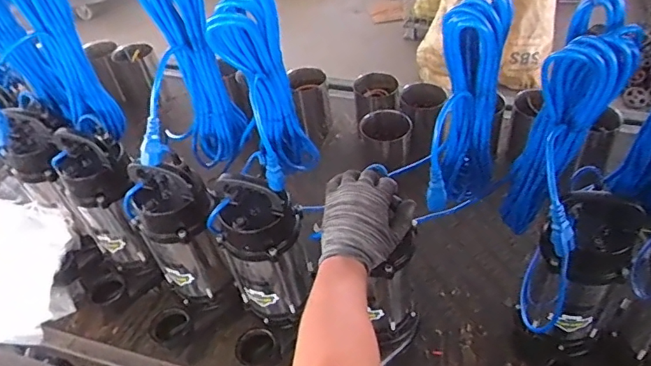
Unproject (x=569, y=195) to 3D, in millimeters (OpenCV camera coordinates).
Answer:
(344, 17, 681)

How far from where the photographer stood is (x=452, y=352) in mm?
935

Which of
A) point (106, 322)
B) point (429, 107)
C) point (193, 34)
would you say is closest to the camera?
point (193, 34)

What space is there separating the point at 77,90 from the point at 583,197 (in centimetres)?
84.1

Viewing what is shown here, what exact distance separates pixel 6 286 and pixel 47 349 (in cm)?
16.4

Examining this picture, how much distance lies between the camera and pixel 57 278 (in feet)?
3.529

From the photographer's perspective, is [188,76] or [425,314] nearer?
[188,76]

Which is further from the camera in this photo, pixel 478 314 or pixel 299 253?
pixel 478 314

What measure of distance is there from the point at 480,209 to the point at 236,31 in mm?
685

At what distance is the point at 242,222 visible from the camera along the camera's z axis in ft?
2.524

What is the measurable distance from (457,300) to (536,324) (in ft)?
0.769

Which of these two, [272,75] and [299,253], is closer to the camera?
[272,75]

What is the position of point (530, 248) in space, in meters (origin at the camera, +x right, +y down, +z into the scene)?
(0.437, 0.139, 1.033)

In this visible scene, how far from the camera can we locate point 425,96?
50.45 inches

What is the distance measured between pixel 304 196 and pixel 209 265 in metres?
0.421

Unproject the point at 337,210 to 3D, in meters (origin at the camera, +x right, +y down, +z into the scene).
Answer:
(0.017, 0.038, 0.695)

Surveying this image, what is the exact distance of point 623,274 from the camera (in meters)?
0.671

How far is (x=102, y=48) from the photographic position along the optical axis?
1.664 m

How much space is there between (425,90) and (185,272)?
0.751 m

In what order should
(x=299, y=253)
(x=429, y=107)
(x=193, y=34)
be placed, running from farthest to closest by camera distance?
(x=429, y=107) → (x=299, y=253) → (x=193, y=34)

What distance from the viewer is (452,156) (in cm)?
73.3

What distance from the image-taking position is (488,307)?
101.3 cm

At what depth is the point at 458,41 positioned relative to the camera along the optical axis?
57.2cm
